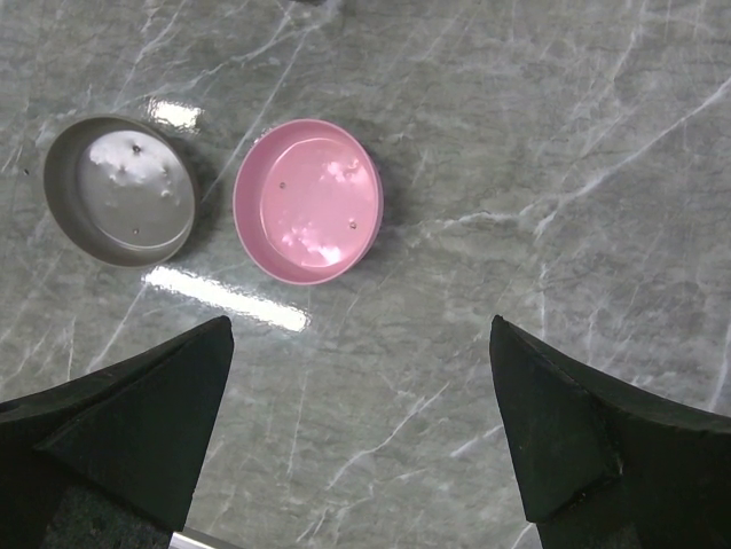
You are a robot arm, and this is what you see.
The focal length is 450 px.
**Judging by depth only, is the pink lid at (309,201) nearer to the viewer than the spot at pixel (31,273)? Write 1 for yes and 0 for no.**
1

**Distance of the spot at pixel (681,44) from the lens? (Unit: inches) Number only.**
11.3

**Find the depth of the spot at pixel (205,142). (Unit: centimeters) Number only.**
34.7

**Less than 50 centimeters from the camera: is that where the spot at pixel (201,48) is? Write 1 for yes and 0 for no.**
1

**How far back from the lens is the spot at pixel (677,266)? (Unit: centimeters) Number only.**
30.1

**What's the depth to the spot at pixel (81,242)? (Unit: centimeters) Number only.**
34.5

